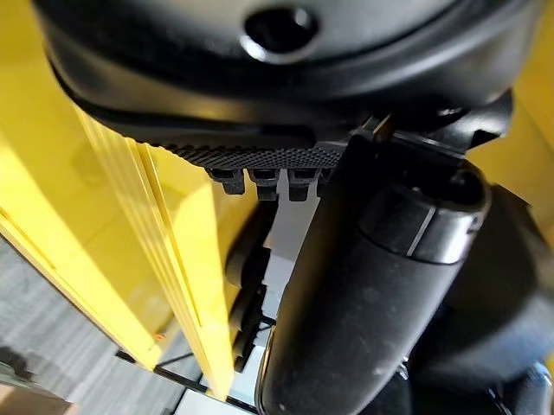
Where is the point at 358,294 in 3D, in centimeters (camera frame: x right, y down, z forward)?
(1.7, 1.9, 6.5)

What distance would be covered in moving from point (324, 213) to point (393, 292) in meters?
0.025

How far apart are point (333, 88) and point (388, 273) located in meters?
0.042

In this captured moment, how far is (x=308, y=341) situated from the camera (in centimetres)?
7.8

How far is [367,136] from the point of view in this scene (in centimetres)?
6.1

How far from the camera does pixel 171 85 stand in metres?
0.049

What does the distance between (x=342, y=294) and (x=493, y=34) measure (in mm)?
58

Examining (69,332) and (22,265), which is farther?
(69,332)

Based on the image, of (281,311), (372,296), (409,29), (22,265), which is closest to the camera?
(409,29)

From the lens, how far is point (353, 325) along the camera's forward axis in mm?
69

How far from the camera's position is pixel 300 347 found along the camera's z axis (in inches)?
3.20

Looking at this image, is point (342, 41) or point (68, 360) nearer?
point (342, 41)

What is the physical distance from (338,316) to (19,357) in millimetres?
1083

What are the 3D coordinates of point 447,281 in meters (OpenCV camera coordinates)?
(0.037, 0.015, 0.061)

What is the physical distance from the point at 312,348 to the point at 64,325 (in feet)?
3.519

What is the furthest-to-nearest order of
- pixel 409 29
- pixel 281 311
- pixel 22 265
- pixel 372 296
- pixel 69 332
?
pixel 69 332
pixel 22 265
pixel 281 311
pixel 372 296
pixel 409 29

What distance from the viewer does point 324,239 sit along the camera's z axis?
67mm

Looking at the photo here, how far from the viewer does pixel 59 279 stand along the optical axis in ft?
1.879

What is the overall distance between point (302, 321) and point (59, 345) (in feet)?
3.654

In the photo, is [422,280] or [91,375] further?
[91,375]

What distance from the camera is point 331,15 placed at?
0.040 meters

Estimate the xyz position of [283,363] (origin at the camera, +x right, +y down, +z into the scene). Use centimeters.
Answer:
(-0.2, 5.0, 9.0)

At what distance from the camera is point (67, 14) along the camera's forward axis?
4.1 centimetres
